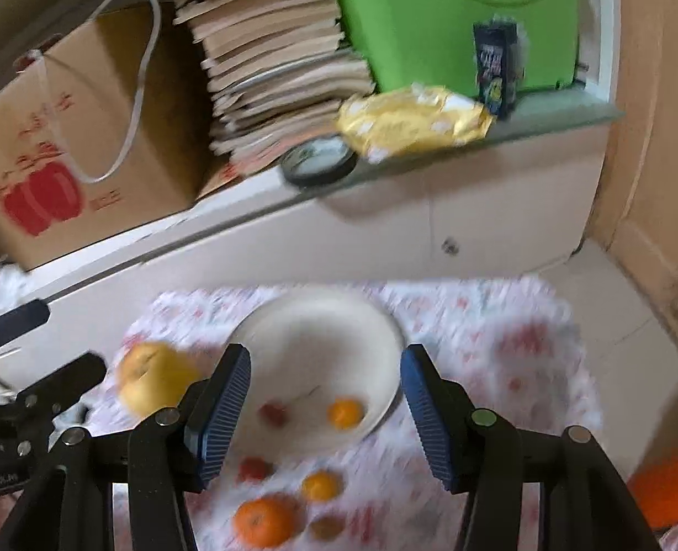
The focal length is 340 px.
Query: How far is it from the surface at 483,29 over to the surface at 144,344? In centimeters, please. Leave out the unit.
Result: 53.3
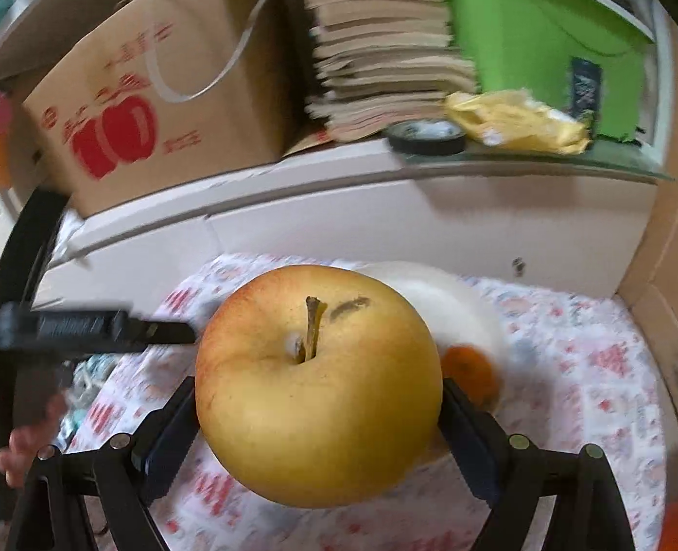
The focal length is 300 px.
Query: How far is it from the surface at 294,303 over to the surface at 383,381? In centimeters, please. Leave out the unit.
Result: 3.8
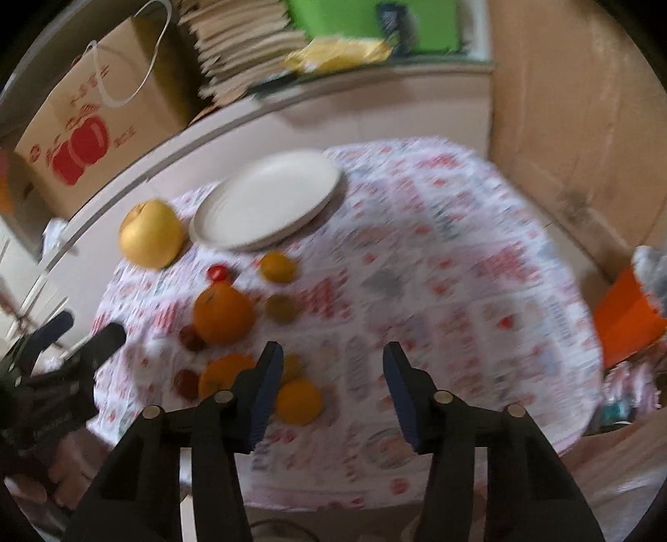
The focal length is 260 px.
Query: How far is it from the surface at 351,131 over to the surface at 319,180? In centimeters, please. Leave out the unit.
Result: 25.0
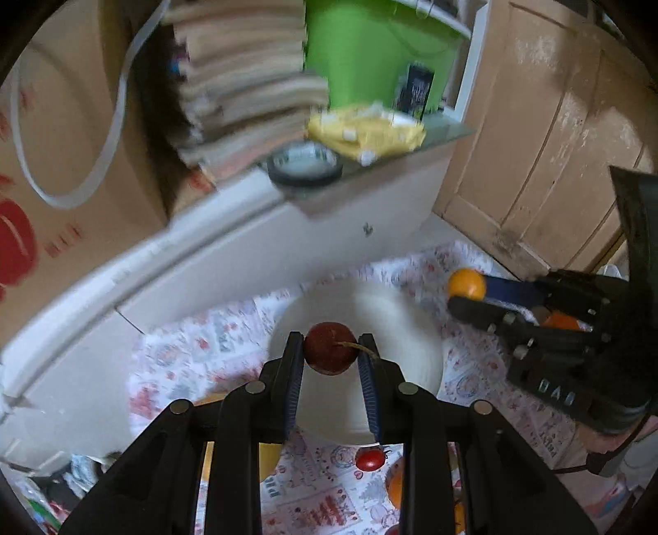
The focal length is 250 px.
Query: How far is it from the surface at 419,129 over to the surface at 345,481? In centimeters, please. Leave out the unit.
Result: 46.9
